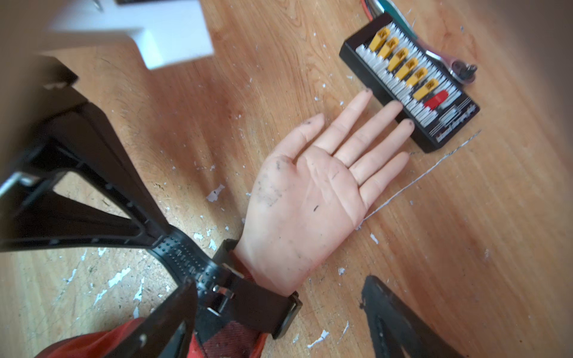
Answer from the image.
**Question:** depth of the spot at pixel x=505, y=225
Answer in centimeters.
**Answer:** approximately 20.3 cm

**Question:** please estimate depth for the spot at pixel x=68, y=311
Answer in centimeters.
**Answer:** approximately 17.0 cm

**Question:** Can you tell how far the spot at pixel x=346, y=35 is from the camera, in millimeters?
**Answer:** approximately 241 mm

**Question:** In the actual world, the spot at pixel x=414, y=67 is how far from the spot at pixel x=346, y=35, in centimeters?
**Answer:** approximately 8.6 cm

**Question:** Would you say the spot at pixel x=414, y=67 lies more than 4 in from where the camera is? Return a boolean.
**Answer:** true

